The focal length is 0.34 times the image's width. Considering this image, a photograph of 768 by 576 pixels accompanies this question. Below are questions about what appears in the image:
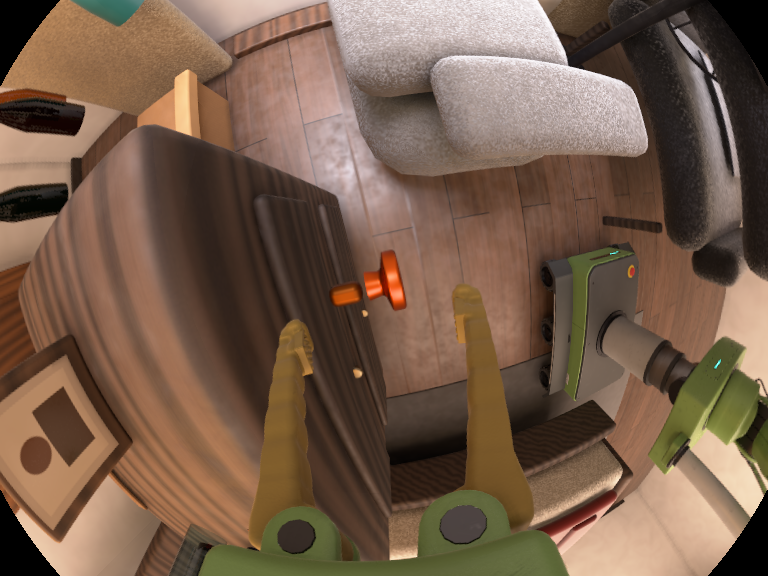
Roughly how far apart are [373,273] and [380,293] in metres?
0.021

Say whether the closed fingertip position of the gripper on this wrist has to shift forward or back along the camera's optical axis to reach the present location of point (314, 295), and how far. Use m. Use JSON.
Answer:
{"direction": "forward", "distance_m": 0.140}

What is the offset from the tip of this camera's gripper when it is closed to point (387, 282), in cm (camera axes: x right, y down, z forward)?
(0.6, -2.6, 6.9)

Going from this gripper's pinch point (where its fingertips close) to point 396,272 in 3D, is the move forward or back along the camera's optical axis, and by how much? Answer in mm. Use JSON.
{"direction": "forward", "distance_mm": 69}

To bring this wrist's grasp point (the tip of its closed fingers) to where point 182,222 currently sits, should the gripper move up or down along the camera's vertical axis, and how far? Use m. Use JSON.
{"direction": "up", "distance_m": 0.060}

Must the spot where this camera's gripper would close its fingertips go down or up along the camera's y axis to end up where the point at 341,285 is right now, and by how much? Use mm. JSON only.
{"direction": "up", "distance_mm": 23}

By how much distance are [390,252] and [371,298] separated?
0.166 feet

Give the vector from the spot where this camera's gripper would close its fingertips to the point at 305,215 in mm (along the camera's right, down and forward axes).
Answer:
(-106, -121, 170)

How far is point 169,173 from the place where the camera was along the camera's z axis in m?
0.109

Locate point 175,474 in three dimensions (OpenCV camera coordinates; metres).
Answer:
(-0.216, 0.193, 0.158)

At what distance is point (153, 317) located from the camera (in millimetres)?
110

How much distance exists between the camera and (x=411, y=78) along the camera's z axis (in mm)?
350

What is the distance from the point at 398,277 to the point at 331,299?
0.071 metres

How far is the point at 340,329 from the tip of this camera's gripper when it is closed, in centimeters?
24.5

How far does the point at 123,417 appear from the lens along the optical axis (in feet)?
0.454

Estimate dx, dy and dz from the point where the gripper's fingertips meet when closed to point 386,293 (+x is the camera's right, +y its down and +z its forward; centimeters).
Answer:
(0.5, -1.5, 8.3)

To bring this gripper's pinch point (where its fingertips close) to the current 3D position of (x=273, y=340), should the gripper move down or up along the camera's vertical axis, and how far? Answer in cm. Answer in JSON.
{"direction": "down", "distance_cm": 2.6}

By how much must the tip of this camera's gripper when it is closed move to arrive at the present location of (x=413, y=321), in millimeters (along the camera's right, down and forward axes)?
(110, 102, 774)

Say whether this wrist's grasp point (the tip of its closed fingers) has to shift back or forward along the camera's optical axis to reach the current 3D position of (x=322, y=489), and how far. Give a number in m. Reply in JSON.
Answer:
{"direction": "forward", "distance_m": 0.033}

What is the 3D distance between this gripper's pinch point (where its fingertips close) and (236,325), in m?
0.103
